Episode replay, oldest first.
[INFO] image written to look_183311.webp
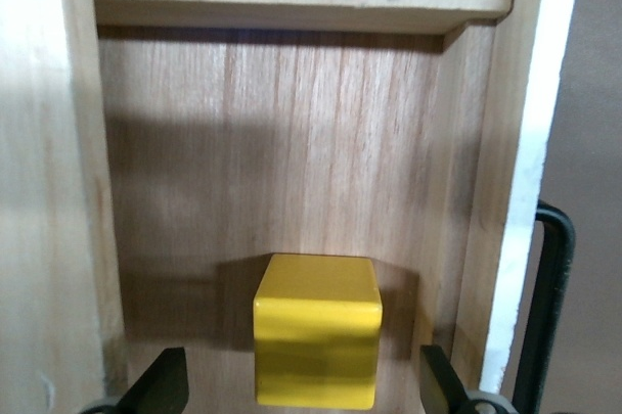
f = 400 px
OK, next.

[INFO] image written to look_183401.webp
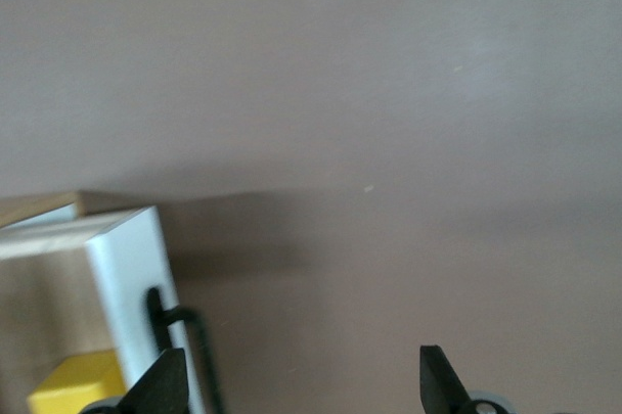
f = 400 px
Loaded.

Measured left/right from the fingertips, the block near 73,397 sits 17.3 centimeters to the left.
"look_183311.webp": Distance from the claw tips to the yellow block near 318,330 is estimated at 2.8 centimeters.
